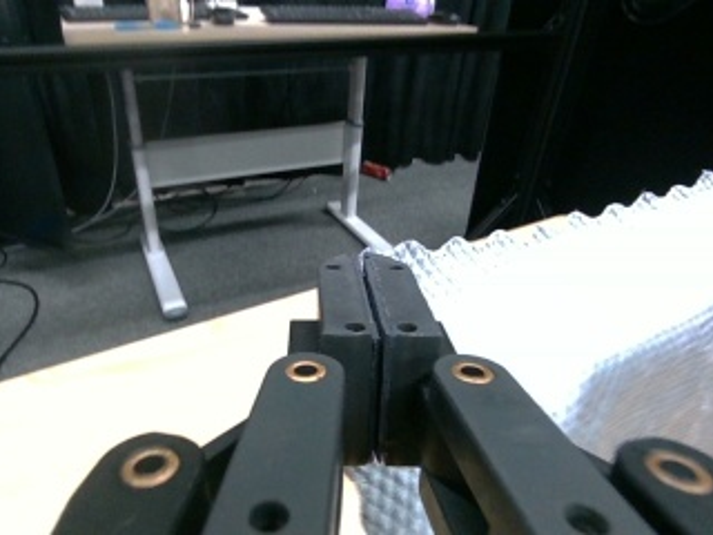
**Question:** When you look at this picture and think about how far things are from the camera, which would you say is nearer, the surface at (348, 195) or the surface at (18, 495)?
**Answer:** The surface at (18, 495).

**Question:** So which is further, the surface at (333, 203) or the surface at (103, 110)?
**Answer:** The surface at (333, 203).

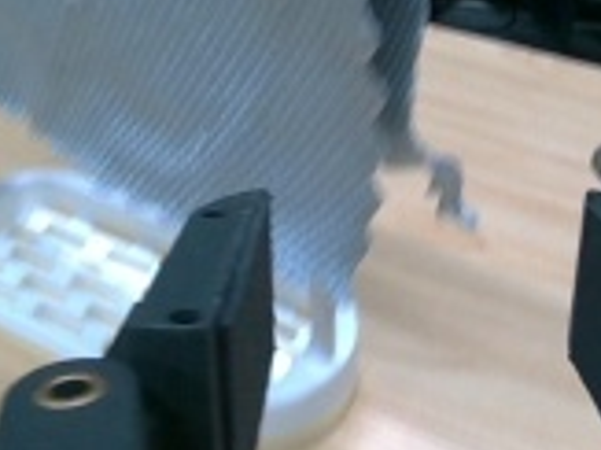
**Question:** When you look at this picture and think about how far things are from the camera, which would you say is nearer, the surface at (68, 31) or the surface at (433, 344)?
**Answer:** The surface at (68, 31).

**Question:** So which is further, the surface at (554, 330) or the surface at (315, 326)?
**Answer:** The surface at (554, 330).

